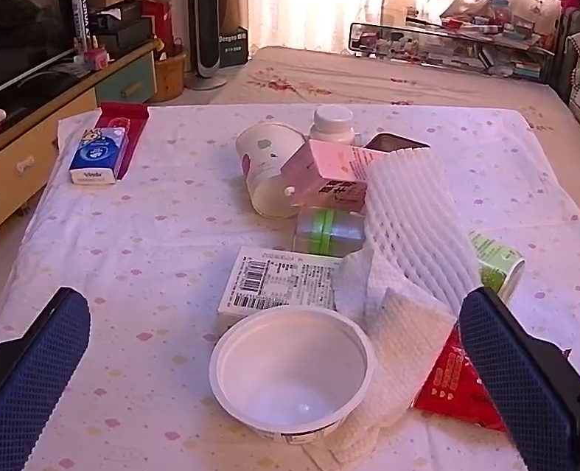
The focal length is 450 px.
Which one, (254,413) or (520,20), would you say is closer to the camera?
(254,413)

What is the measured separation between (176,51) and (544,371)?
2607mm

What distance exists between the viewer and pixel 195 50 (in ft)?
8.015

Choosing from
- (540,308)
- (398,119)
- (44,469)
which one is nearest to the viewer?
(44,469)

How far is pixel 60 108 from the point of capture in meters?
1.525

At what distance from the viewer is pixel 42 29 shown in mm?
1640

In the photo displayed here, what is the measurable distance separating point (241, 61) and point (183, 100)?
574mm

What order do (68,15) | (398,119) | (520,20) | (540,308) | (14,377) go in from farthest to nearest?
(520,20)
(68,15)
(398,119)
(540,308)
(14,377)

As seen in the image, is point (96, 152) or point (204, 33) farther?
point (204, 33)

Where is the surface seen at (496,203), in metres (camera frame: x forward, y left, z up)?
(0.472, -0.232, 0.030)

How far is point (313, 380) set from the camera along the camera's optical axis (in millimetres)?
303

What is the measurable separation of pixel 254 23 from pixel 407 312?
2963mm

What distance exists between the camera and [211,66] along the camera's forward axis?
2.527 meters

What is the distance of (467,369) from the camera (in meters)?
0.288

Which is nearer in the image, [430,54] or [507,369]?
[507,369]

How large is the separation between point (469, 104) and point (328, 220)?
6.362 ft

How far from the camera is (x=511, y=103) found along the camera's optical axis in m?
2.043

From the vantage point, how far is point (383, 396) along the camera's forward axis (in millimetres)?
270

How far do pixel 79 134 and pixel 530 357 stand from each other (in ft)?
1.951

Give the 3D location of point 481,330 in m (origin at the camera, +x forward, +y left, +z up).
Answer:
(0.099, -0.045, -0.023)

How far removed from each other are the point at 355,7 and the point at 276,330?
2.861m

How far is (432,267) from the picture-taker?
12.46 inches

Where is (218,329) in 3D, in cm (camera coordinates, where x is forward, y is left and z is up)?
(32.5, 5.1, -7.0)
